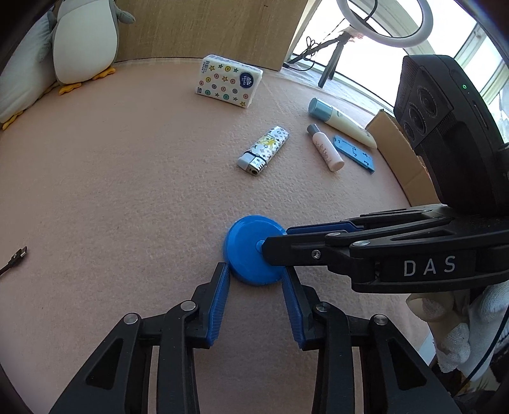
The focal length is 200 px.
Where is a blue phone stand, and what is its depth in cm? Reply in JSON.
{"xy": [353, 153], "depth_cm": 25.5}
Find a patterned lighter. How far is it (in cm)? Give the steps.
Location: (264, 150)
Opposite edges: (255, 142), (272, 157)
Size in pixels = sqrt((272 - 255)^2 + (157 - 142)^2) = 23 px
Real size ≈ 2.2 cm
Distance = focal length * real size / size in pixels = 200 * 2.2 / 23 = 19.1 cm
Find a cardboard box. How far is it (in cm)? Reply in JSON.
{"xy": [404, 159], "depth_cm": 26.6}
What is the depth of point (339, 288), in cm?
14.9
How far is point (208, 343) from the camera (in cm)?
6.2
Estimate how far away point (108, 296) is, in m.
0.091
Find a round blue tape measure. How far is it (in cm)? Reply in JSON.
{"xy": [251, 252], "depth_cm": 12.1}
